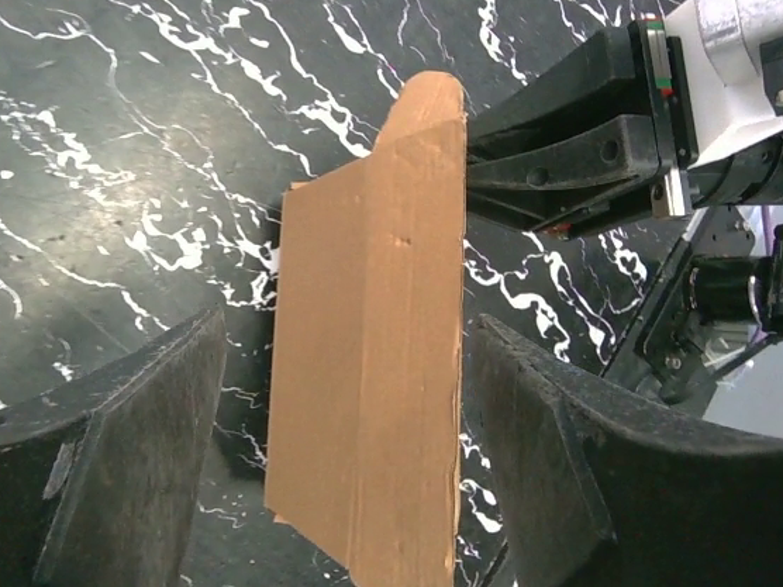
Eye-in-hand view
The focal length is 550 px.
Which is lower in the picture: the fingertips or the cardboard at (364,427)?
the cardboard at (364,427)
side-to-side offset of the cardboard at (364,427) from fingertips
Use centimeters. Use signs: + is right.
0.6
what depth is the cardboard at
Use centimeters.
21.2
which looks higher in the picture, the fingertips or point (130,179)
point (130,179)
